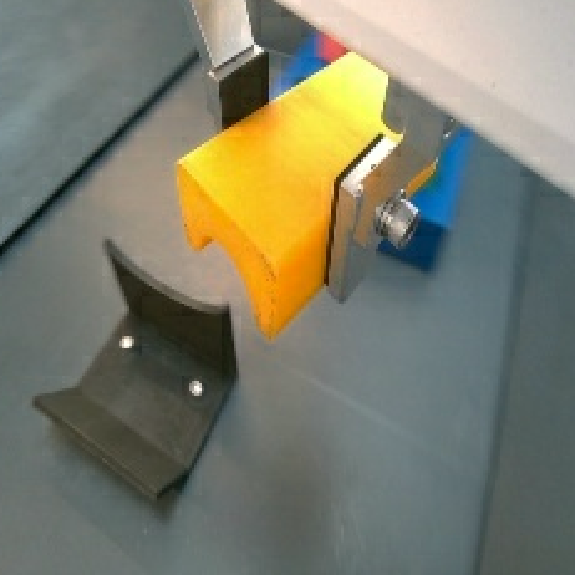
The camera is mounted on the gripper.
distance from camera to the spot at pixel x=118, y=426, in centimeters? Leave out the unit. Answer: 30.2
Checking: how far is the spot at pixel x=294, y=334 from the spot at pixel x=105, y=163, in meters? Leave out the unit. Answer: 0.308
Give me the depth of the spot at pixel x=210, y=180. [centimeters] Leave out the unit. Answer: 12.5
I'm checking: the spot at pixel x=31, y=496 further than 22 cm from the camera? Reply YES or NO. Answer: YES
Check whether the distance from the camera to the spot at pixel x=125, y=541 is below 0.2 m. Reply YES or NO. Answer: NO
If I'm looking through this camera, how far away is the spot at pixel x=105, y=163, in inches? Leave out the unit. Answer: 19.1
